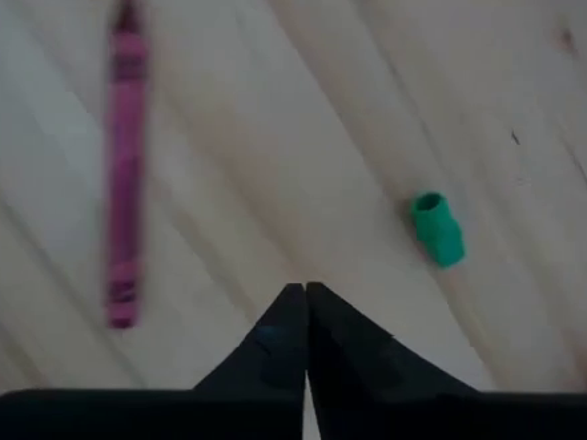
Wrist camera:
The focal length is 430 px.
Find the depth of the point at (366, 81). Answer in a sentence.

The camera sees the point at (366, 81) at a depth of 12.6cm.

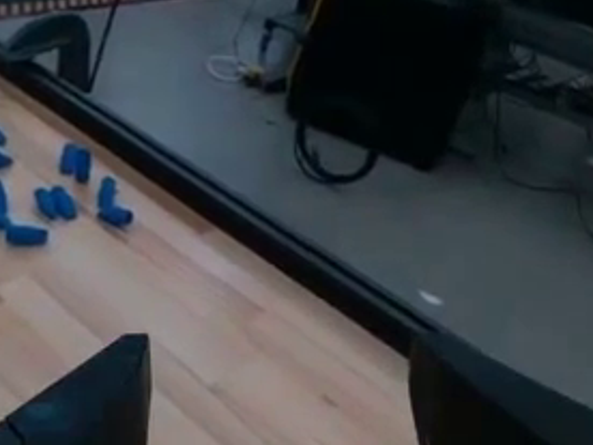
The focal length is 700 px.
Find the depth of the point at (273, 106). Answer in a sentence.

The camera sees the point at (273, 106) at a depth of 271.0cm.

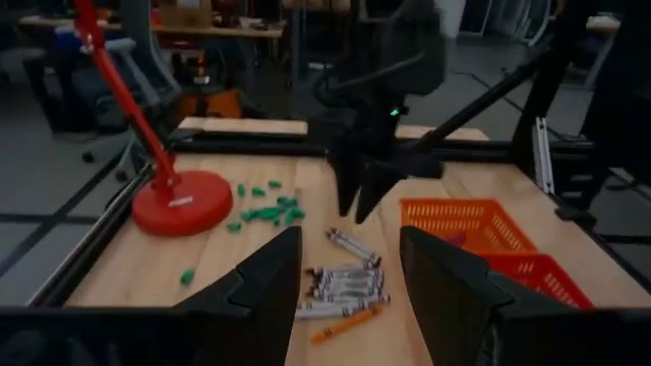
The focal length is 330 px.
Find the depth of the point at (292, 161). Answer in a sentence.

The camera sees the point at (292, 161) at a depth of 66.9cm.

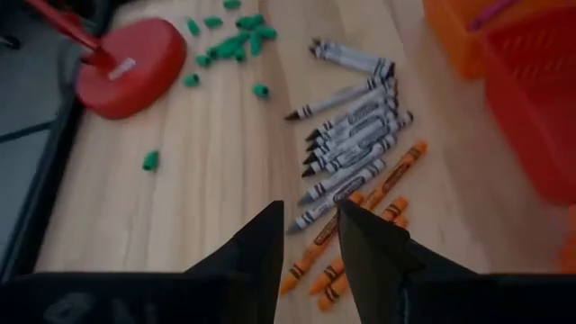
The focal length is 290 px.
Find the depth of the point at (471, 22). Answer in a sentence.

The camera sees the point at (471, 22) at a depth of 25.3cm.

